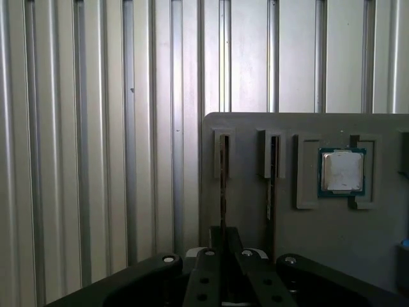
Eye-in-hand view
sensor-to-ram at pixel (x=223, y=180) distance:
18.9 cm
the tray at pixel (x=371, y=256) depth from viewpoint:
20.5 cm
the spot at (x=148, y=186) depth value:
21.0 cm
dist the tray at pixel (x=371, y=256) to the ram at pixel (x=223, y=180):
14.0 cm
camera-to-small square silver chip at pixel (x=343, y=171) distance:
19.0 cm
